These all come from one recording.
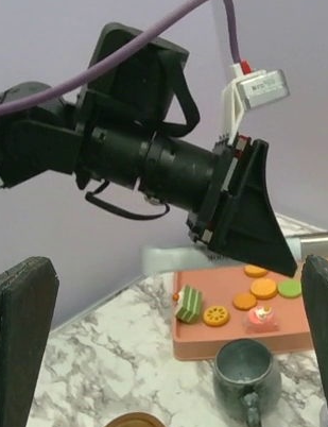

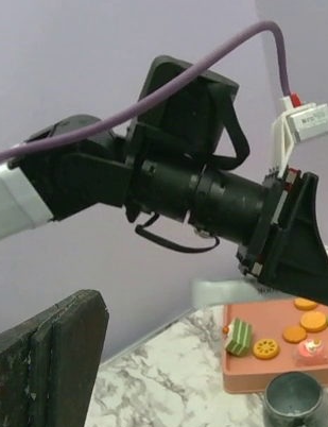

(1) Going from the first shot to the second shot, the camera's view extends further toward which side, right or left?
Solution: left
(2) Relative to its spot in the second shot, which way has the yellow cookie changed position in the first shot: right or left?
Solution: left
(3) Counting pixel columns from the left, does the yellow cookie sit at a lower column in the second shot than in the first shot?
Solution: no
